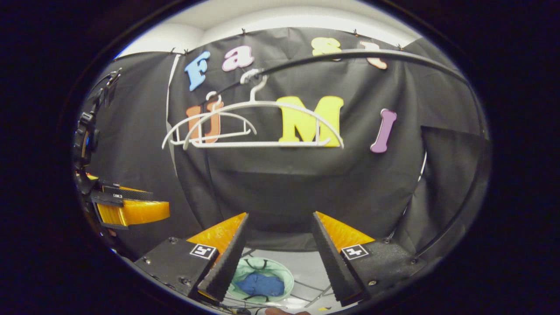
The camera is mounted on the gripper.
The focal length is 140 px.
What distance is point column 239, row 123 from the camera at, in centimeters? 70.2 cm.
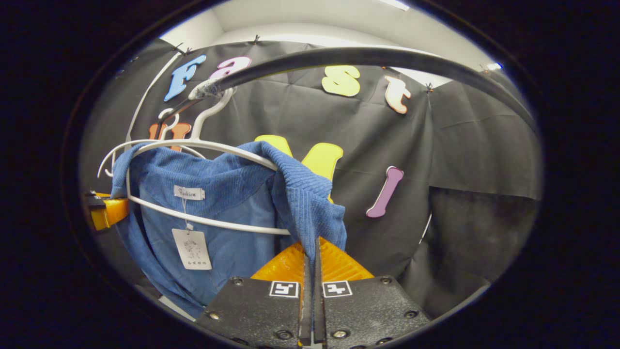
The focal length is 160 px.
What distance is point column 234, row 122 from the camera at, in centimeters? 51.1 cm.
